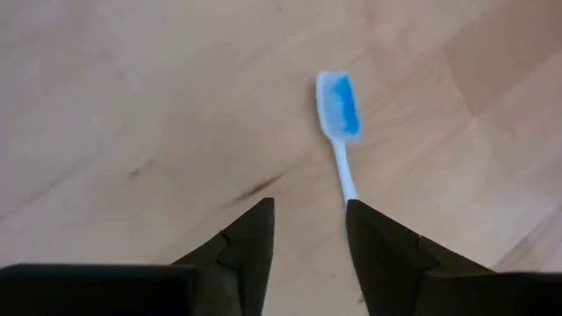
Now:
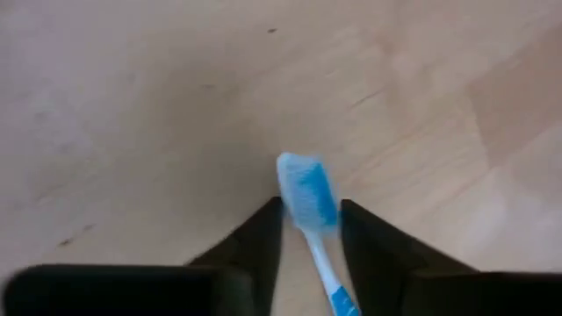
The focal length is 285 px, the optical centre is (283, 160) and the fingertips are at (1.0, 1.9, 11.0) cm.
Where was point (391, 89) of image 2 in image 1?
[377, 49]
